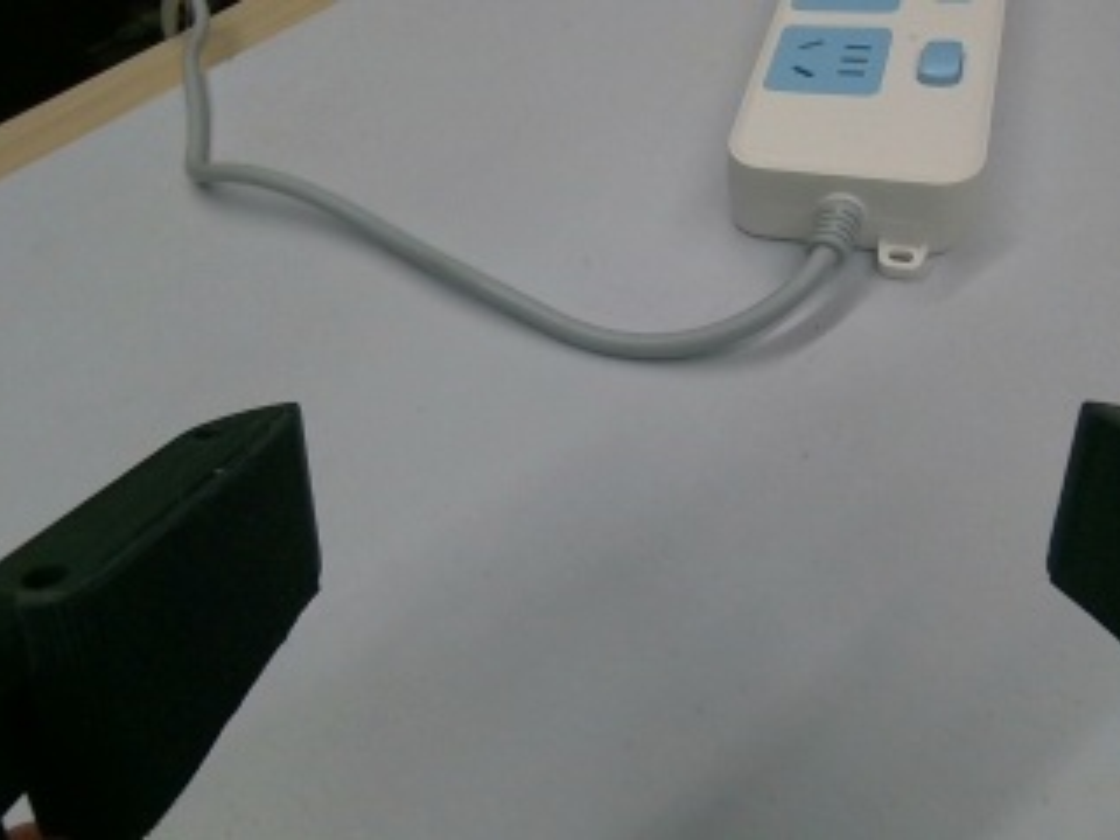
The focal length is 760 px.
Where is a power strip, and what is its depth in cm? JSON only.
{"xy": [866, 113], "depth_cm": 21.8}
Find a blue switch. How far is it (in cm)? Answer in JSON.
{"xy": [831, 61], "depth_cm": 23.3}
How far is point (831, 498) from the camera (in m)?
0.19
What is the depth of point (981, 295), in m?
0.21
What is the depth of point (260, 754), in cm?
18.0
